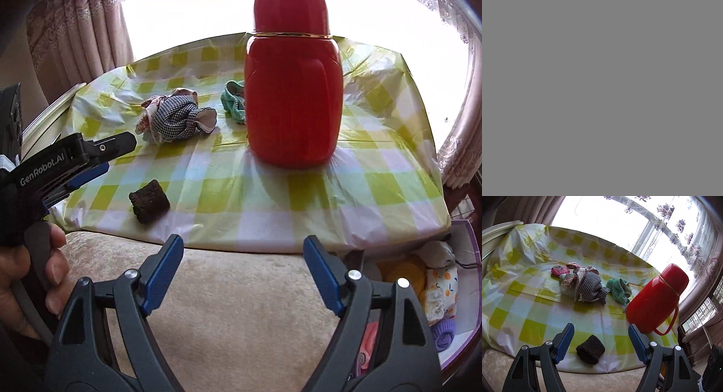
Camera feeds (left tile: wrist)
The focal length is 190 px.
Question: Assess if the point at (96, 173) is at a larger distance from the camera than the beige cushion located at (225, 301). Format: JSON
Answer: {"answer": true}

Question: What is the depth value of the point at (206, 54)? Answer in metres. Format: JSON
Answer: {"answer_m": 0.49}

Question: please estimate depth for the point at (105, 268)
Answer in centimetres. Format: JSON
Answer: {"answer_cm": 17}

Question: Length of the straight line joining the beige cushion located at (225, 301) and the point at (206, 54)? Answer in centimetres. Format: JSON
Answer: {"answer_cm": 66}

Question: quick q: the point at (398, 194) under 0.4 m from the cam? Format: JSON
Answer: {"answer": true}

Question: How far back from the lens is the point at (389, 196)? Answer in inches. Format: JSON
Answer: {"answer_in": 7}

